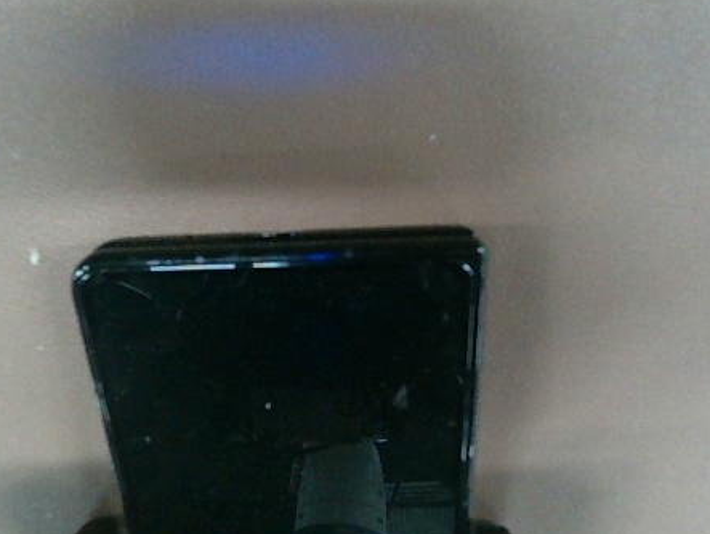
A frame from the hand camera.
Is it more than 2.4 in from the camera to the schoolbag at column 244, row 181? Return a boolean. no schoolbag in this image
How far back from the lens is the slim black glossy-faced phone at column 286, row 441? Answer in inches. Round it. Digits only. 5
